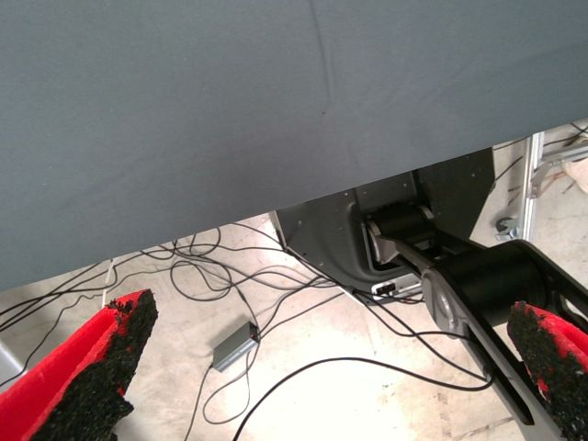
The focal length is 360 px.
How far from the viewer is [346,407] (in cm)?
202.7

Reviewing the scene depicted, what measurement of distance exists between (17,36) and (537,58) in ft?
1.251

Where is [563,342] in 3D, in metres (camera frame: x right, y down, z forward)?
(0.059, 0.026, 0.079)

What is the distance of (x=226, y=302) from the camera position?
157.6 centimetres

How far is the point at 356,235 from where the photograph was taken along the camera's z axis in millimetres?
1094

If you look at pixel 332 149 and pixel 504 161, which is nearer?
pixel 332 149

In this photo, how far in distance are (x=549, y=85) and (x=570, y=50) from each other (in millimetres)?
28

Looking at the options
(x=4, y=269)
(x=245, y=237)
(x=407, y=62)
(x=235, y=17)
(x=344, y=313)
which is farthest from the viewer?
(x=344, y=313)

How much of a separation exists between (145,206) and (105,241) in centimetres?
4.8

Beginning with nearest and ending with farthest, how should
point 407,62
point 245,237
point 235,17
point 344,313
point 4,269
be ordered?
point 235,17 → point 407,62 → point 4,269 → point 245,237 → point 344,313

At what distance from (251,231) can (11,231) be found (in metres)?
1.151

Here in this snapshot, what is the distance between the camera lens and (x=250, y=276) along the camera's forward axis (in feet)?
5.026

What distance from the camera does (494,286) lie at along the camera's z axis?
0.572 meters

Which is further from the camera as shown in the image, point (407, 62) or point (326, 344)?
point (326, 344)

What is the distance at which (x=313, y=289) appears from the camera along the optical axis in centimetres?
161.8

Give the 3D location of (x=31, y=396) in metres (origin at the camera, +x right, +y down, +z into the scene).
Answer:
(-0.048, 0.031, 0.064)

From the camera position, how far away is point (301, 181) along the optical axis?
30.6cm

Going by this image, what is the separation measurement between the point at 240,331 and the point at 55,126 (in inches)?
58.89

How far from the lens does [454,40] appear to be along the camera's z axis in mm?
273

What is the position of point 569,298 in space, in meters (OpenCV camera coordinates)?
(0.393, 0.106, 0.518)

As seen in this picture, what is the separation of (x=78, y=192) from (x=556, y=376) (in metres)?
0.310

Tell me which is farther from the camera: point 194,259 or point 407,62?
point 194,259

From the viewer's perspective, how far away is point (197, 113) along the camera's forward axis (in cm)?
26.7
